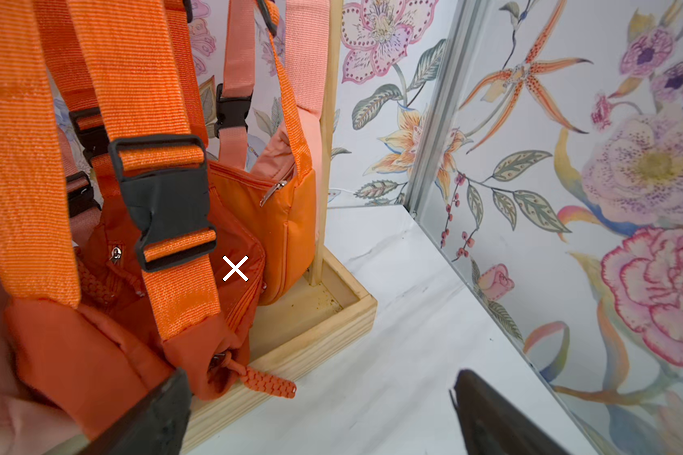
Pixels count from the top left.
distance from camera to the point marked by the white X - 30 centimeters
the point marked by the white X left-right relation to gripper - left
